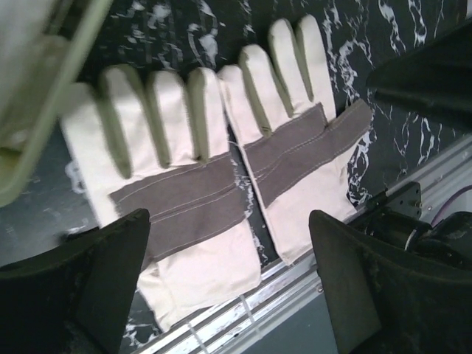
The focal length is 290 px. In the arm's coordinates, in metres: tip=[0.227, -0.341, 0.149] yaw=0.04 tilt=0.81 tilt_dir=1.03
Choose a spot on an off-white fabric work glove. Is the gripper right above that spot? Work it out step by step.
Off-white fabric work glove: pixel (299, 147)
Going straight down, the gripper lands at: (159, 173)
Error right in the picture ~ 0.160 m
Error up in the picture ~ 0.015 m
Picture right, in the arm's axes = (cos(yaw), sin(yaw)) = (cos(0.04), sin(0.04)) = (0.999, 0.040)
Picture up, in the arm's axes = (-sin(yaw), cos(yaw)) = (-0.040, 0.999)
Move = error right * picture right + error up * picture up = 0.160 * (0.999, 0.040) + 0.015 * (-0.040, 0.999) = (0.159, 0.021) m
Target = tip + move = (0.227, -0.341) + (0.159, 0.021) = (0.386, -0.320) m
Distance to move = sqrt(0.159**2 + 0.021**2) = 0.160 m
Lined up (within 0.02 m)? 0.160 >= 0.02, so no
